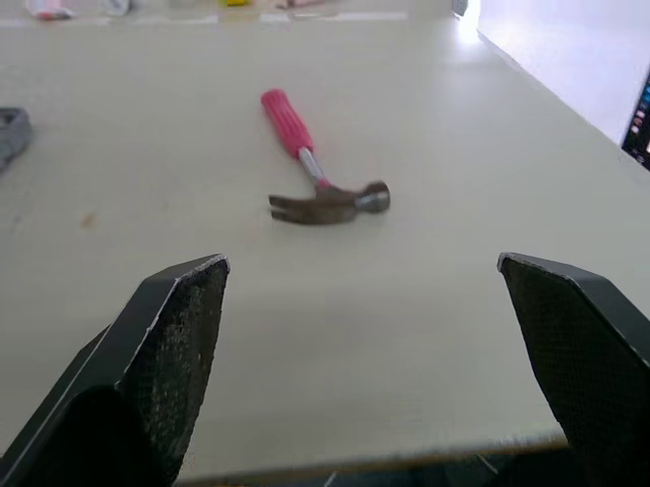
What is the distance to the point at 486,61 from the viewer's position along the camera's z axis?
49.0 cm

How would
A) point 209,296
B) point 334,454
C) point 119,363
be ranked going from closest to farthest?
point 119,363 → point 209,296 → point 334,454

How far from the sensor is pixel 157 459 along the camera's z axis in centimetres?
6.3

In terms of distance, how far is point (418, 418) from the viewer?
0.141m

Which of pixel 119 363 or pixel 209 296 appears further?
pixel 209 296

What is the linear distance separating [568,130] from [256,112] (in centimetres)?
28.2

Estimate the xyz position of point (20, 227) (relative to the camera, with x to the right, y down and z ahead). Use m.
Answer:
(-0.188, -0.009, 0.242)

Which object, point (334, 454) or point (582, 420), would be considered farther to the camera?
point (334, 454)

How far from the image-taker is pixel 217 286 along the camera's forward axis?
94mm

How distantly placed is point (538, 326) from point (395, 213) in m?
0.170

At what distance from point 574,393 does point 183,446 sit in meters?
0.072

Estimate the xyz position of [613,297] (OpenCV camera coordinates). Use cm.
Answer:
(5.0, 1.0, 6.9)

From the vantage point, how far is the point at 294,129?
0.316 metres

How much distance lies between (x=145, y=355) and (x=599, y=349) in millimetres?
73

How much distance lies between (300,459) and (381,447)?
0.029 meters

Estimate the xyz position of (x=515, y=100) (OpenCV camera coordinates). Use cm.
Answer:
(19.2, -14.3, 40.0)

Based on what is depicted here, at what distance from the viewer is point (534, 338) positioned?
86 millimetres

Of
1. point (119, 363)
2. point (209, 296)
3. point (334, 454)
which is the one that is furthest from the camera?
point (334, 454)

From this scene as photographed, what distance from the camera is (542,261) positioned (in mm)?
90

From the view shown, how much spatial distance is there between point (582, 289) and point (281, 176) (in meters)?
0.232

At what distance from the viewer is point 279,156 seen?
30.3 cm

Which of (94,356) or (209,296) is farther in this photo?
(209,296)

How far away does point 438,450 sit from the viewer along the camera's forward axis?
0.138 metres
